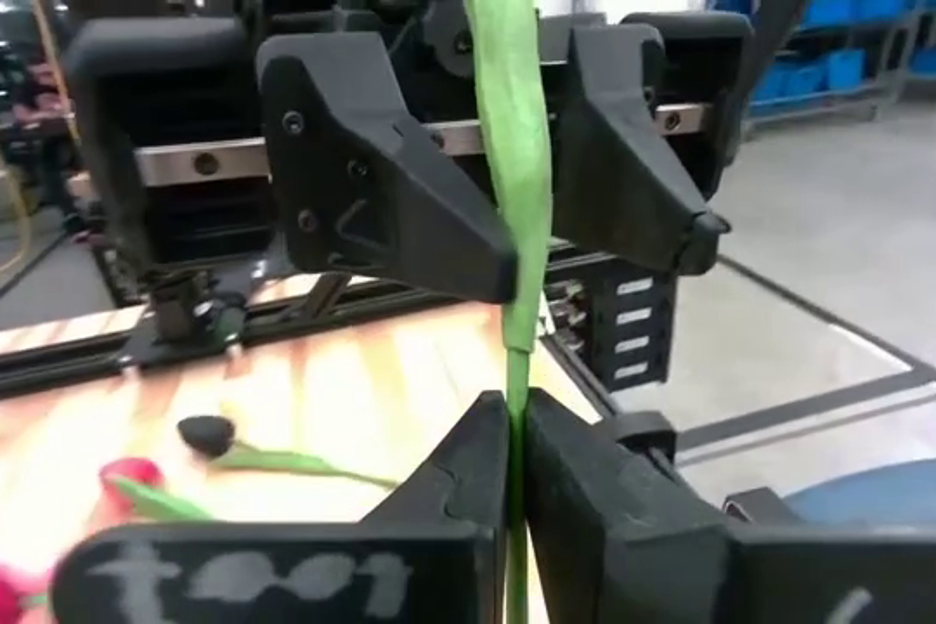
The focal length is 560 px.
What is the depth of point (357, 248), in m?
0.144
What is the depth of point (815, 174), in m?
3.603
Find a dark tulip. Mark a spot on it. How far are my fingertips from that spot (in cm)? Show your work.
Where the fingertips would meet: at (518, 415), depth ≈ 11.0 cm
Dark tulip: at (207, 432), depth ≈ 45.3 cm
Ahead = object depth - fingertip depth = 45.3 - 11.0 = 34.3 cm
Right of the fingertips ≈ -22.0 cm
Down from the fingertips ≈ 7.4 cm
Straight-line distance = √(ahead² + right² + down²) = √(34.3² + (-22.0)² + 7.4²) = 41.4 cm
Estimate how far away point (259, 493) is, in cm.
42.2
